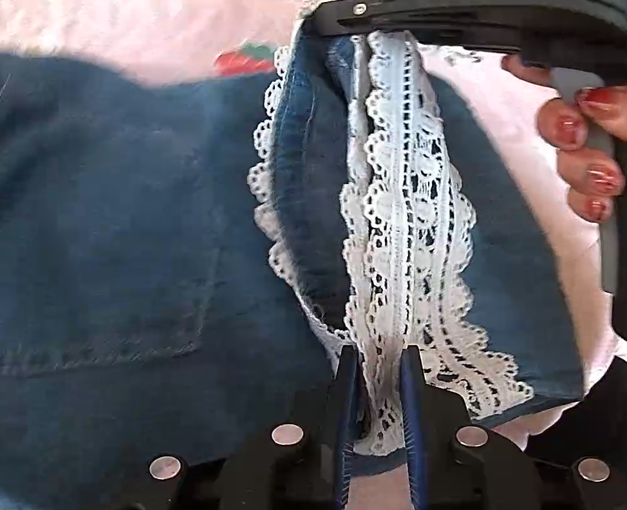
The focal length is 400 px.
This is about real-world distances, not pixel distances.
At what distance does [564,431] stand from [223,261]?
0.28m

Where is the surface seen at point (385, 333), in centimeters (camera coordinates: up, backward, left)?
(-2.7, -13.2, -2.4)

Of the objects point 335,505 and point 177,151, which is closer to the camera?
point 335,505

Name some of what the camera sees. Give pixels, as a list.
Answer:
- white lace hem (411, 216)

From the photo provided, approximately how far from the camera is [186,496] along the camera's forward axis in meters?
0.07

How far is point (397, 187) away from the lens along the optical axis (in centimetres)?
13.7

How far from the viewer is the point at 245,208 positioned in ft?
0.53

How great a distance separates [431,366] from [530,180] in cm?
22.6

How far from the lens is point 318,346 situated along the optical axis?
0.14 metres

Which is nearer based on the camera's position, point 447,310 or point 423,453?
point 423,453

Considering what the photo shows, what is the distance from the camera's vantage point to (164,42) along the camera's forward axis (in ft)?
0.74

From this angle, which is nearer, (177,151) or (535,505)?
(535,505)

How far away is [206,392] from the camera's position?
11.6 centimetres

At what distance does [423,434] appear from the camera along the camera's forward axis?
0.254 feet

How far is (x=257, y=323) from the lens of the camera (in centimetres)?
13.8

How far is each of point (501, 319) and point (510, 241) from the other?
5.5cm

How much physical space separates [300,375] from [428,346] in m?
0.05

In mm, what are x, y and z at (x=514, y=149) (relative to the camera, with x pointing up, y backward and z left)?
(97, -314, -176)
